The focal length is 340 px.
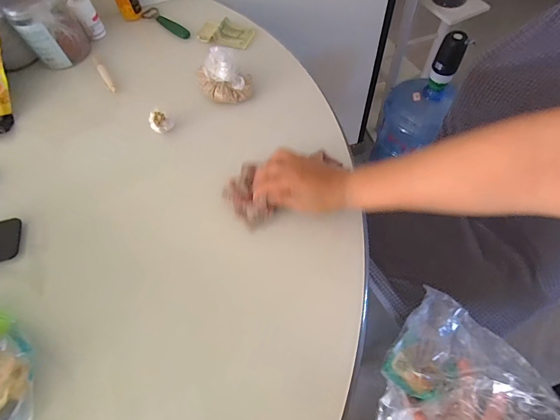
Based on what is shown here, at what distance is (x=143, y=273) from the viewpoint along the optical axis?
50.6 cm

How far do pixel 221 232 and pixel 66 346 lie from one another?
0.249 m

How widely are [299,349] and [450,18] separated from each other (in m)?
1.027

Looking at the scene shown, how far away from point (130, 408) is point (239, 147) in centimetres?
38.4

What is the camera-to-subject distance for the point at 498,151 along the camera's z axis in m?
0.298

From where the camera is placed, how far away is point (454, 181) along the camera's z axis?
1.100 ft

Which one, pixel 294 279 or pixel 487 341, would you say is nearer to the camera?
pixel 487 341

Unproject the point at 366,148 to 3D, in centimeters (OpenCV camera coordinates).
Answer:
(34.3, -24.3, 136.1)

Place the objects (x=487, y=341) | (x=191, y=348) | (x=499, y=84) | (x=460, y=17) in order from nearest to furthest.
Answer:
(x=487, y=341), (x=191, y=348), (x=499, y=84), (x=460, y=17)

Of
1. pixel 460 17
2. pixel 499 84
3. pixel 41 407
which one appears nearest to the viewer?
pixel 41 407

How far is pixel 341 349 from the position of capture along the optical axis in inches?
19.38

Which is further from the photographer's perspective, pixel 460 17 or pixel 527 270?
pixel 460 17

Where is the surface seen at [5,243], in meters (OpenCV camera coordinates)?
(-0.381, 0.047, 0.476)

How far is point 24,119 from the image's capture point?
2.003 feet

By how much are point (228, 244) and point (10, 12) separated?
21.28 inches

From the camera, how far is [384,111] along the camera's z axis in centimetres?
114.0

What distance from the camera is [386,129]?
1.113 m

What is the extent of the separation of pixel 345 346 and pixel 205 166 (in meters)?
0.350

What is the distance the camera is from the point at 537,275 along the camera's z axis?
69.0cm

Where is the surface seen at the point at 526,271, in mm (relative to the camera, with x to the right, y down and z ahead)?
(503, 126, 700)

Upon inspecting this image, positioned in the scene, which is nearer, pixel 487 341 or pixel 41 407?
pixel 41 407

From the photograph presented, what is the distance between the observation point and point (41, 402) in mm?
375

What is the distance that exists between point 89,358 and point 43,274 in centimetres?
13.8
